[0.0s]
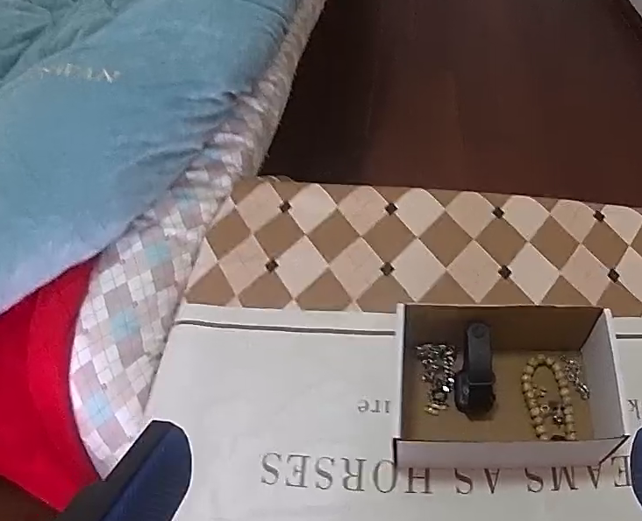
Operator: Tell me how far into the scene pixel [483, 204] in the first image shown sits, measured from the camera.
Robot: 59 cm
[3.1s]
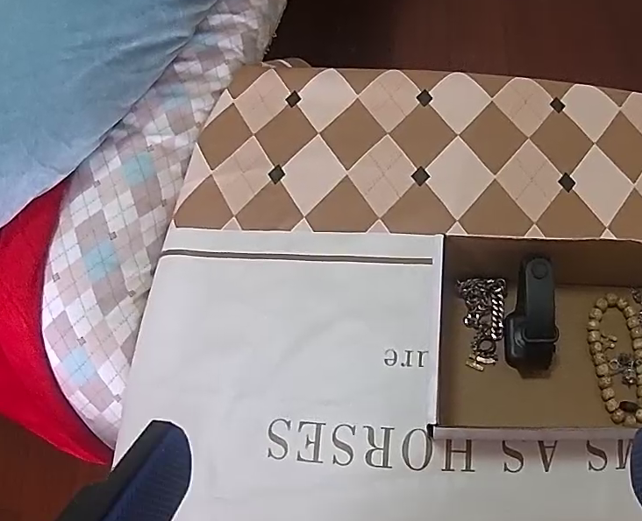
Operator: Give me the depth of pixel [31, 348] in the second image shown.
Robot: 40 cm
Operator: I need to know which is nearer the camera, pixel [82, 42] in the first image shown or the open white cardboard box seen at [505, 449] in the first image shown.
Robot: the open white cardboard box seen at [505, 449] in the first image shown
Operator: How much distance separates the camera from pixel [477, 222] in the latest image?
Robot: 40 cm
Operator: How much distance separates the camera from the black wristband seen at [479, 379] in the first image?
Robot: 41 cm
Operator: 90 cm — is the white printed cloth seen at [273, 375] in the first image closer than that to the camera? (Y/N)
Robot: Y
